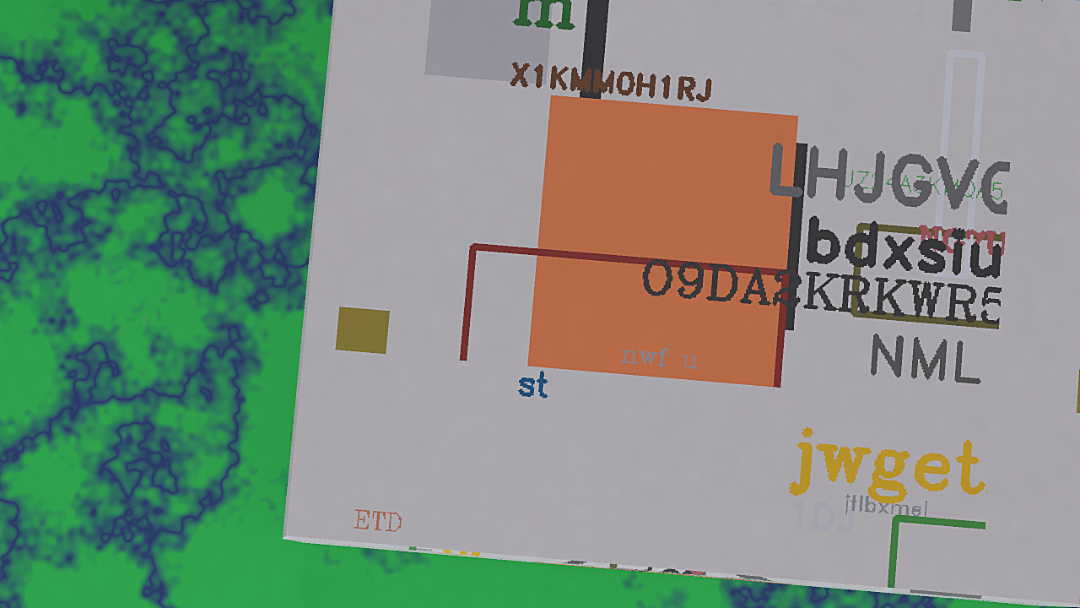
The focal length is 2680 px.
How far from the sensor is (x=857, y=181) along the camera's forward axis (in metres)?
0.655

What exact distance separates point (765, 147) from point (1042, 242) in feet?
0.234

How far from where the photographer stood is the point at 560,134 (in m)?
0.657

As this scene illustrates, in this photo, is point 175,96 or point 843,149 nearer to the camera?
point 843,149

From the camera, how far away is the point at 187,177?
715 millimetres

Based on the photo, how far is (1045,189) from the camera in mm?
655

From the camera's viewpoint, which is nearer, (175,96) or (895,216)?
(895,216)

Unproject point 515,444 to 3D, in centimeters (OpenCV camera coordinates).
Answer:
(-0.6, 3.4, 64.9)

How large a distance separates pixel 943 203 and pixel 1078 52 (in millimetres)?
50

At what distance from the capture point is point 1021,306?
0.652m

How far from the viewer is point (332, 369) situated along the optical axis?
651mm

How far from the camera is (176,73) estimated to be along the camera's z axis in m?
0.718

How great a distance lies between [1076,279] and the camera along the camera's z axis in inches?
25.70

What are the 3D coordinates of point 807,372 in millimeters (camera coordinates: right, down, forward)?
(65, 17, 651)

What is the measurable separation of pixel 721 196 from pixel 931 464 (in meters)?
0.083

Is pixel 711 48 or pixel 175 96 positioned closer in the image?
pixel 711 48

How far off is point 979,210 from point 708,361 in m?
0.076

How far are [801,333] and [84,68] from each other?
0.685ft

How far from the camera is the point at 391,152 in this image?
65.7cm

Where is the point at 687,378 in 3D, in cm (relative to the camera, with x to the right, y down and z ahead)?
(3.6, 1.8, 65.1)

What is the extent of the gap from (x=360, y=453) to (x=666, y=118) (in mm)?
111
